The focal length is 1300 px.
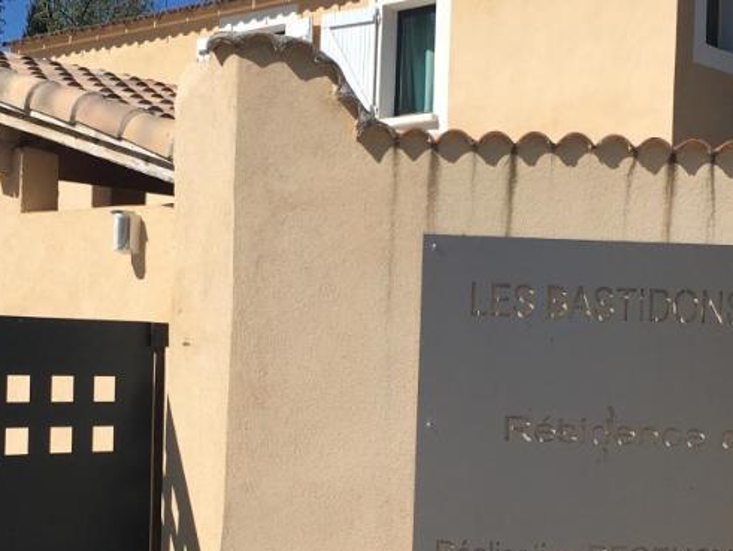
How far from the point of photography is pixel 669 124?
12012mm

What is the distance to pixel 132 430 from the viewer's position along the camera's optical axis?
221 inches

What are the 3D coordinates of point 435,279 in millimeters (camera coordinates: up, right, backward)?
(-20, 281, -5347)

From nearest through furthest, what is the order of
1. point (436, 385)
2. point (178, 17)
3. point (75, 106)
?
point (436, 385) → point (75, 106) → point (178, 17)

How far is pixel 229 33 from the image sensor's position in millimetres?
5449

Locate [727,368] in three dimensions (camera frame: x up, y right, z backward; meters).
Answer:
(-0.38, 1.48, -5.32)

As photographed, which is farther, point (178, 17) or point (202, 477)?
point (178, 17)

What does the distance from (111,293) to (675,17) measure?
6.80m

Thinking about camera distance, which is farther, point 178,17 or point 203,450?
point 178,17

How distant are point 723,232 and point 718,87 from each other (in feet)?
24.8

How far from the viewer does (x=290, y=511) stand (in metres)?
5.30

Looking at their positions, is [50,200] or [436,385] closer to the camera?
[436,385]

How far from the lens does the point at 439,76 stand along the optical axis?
44.9 feet

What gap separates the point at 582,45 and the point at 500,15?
41.7 inches

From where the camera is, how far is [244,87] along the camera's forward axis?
543 cm

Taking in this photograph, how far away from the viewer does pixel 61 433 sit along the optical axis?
5916 millimetres

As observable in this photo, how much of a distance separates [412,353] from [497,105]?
323 inches

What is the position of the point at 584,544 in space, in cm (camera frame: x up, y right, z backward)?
(-110, 89, -528)

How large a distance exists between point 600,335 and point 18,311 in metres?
4.03

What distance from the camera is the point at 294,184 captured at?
17.7 feet

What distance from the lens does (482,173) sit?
17.7 feet

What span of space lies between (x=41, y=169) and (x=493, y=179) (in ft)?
14.1

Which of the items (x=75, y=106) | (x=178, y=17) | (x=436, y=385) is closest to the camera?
(x=436, y=385)
